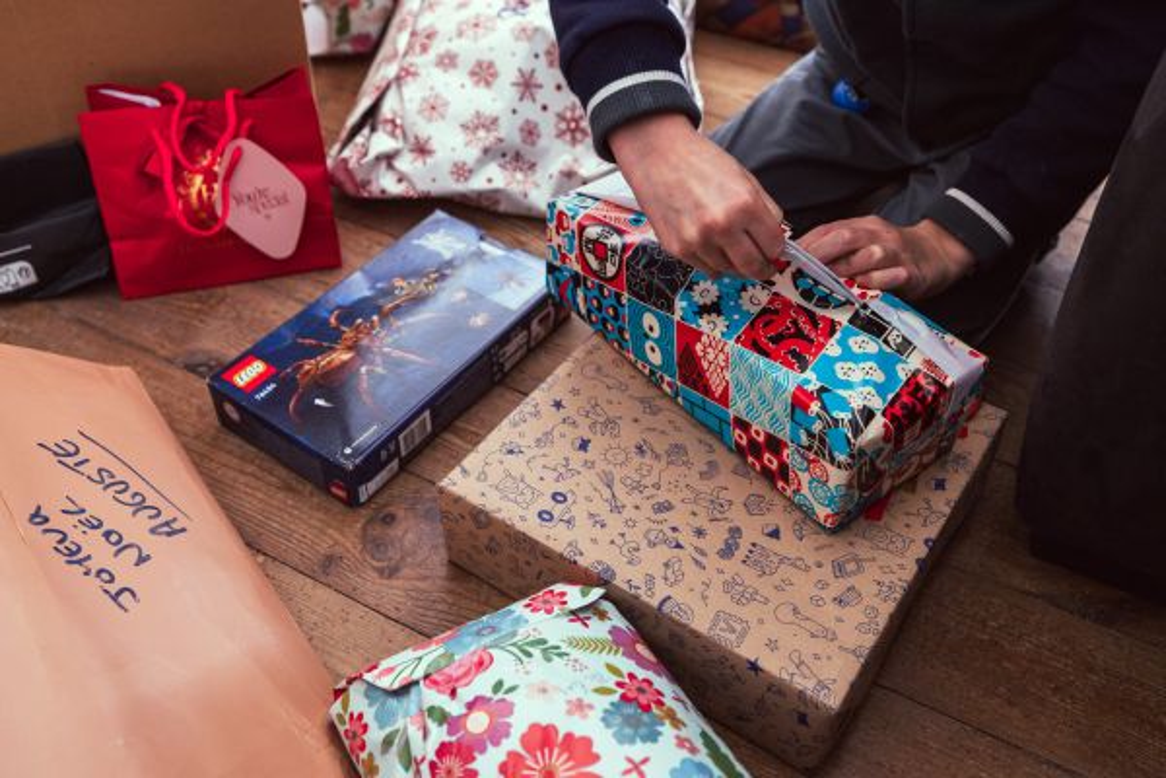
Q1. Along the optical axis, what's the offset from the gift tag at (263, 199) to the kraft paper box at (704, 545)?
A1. -0.28m

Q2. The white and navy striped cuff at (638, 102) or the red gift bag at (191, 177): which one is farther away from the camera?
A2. The red gift bag

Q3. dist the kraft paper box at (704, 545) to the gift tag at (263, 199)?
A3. 0.54m

